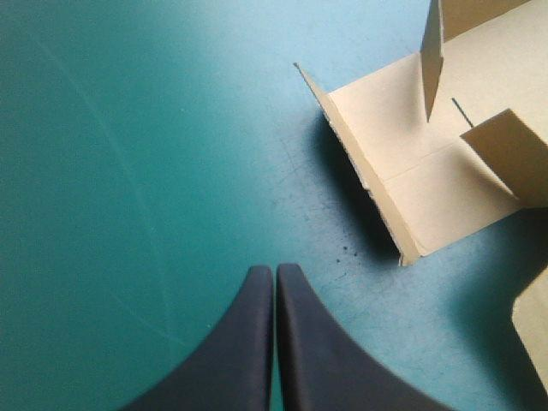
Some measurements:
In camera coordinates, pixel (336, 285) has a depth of 38.5 cm.
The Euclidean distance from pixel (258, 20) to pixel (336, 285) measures 29.4 cm.
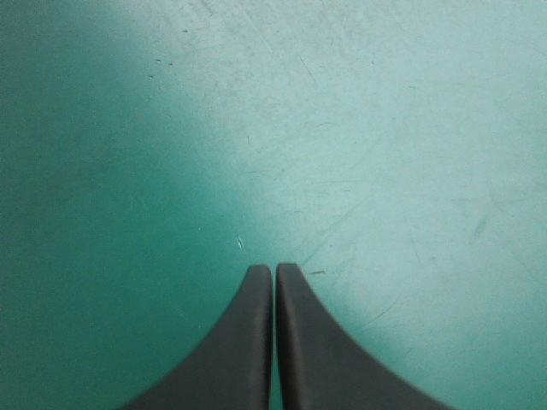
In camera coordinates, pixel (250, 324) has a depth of 8.4 cm.
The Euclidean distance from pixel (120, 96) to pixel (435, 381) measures 27.6 cm.
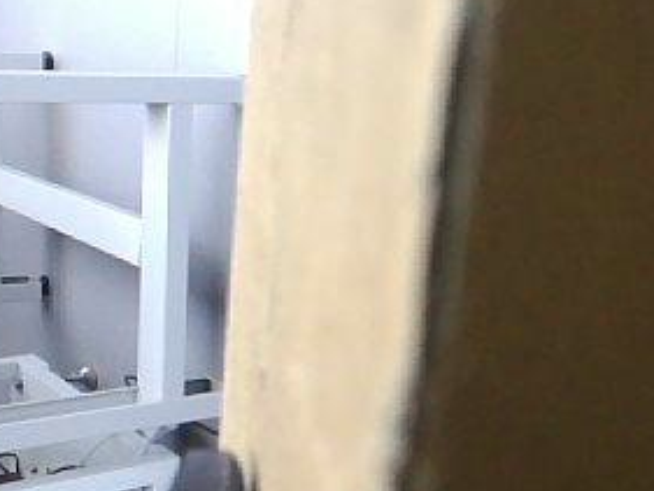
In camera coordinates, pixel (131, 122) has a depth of 252.3 cm.
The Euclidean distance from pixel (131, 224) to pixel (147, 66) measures 40.0 cm.
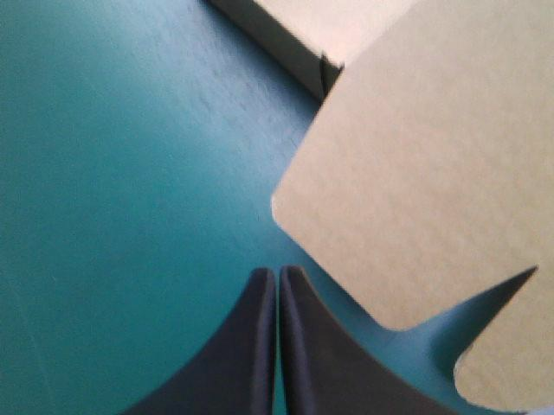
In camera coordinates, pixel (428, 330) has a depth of 31.8 cm.
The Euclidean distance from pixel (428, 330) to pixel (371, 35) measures 24.4 cm.
